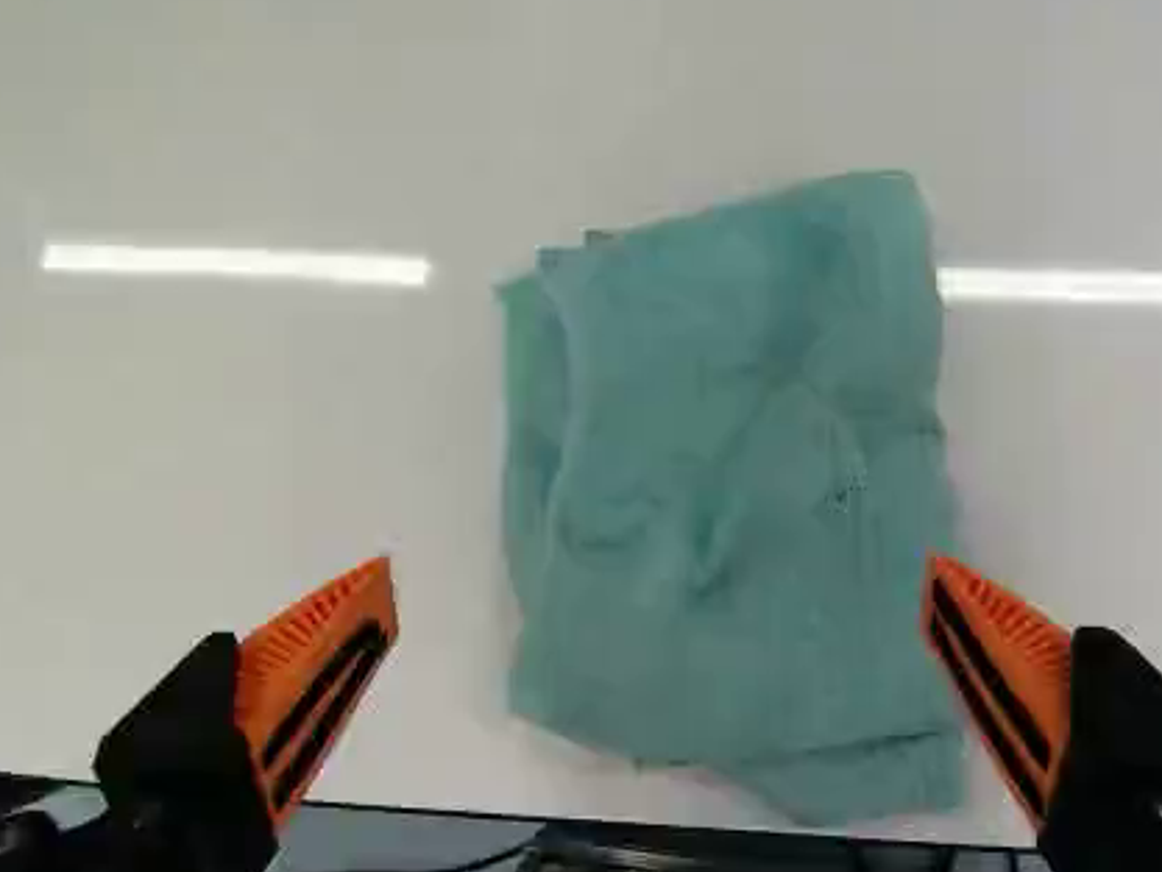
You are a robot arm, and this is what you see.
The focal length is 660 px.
1. Any idea how wide the green cloth towel is? Reply in plain English.
The width of the green cloth towel is 180 mm.
2. Estimate the camera's range to the green cloth towel. Reply in plain English.
The estimated depth of the green cloth towel from the camera is 259 mm.
